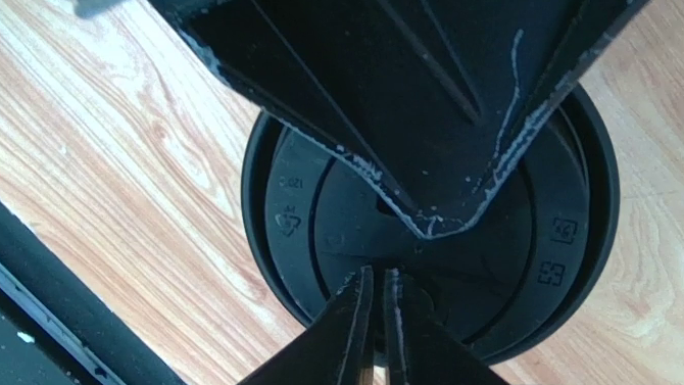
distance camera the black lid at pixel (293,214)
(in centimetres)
15 cm.
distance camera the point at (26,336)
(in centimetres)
29 cm.
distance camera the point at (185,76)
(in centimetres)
25 cm.
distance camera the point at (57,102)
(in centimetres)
26 cm.
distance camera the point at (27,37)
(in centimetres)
26 cm.
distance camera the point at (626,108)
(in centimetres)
23 cm.
